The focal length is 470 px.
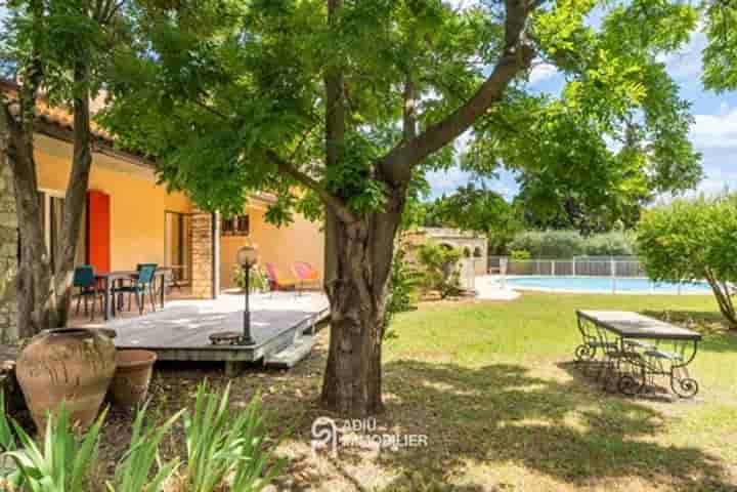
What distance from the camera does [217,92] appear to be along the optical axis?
4410 millimetres

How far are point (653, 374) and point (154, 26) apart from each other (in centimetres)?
803

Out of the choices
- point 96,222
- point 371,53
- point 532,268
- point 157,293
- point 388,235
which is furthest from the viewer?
point 532,268

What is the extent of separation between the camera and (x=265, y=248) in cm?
1741

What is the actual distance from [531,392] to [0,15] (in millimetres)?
8411

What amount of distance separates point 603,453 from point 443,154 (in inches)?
151

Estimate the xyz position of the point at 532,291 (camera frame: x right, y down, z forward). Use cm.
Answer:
(713, 198, 2022)

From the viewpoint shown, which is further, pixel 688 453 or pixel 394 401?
pixel 394 401

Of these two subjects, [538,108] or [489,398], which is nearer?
[538,108]

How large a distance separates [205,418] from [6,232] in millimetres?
5491

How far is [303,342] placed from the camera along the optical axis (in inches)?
329

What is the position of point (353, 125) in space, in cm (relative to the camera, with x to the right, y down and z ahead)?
(-19, -150, 582)

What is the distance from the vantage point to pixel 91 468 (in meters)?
3.06

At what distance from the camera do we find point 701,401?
598 cm

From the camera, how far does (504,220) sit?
19.6 ft

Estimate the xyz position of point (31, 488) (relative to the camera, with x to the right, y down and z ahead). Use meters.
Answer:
(-1.70, 1.22, 2.34)

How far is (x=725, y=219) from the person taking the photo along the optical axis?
1124cm

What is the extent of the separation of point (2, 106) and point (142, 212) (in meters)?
6.31

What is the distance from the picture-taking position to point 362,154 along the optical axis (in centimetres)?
441

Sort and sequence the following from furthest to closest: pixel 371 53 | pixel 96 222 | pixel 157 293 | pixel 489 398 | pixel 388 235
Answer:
1. pixel 157 293
2. pixel 96 222
3. pixel 489 398
4. pixel 388 235
5. pixel 371 53

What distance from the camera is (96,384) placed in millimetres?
4516

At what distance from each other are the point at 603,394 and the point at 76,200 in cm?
713

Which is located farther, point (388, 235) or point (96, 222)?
point (96, 222)
